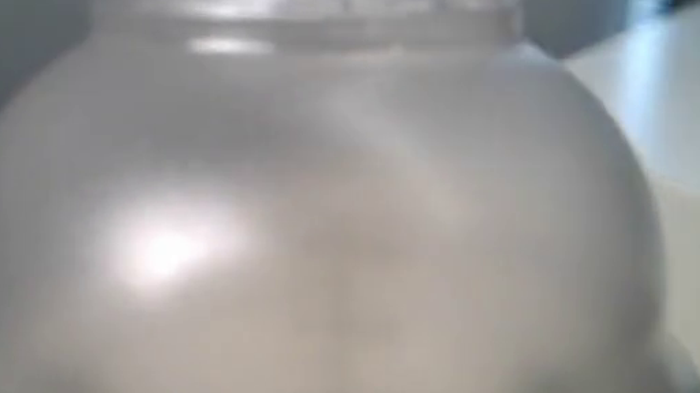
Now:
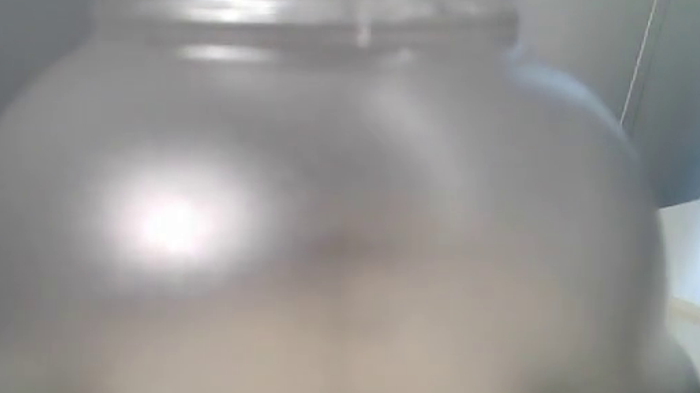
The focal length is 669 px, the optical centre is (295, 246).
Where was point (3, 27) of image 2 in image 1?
out of view
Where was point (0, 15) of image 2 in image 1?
out of view
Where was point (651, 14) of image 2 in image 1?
out of view
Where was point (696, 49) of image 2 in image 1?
out of view
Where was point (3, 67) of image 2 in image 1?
out of view
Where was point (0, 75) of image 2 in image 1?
out of view
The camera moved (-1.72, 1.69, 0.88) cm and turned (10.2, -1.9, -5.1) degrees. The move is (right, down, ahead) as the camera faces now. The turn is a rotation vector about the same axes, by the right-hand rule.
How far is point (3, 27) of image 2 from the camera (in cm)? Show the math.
In image 1: out of view, so can't triangulate
Depth ≈ 76.1 cm
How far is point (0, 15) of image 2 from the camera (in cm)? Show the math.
In image 1: out of view, so can't triangulate
Depth ≈ 75.5 cm
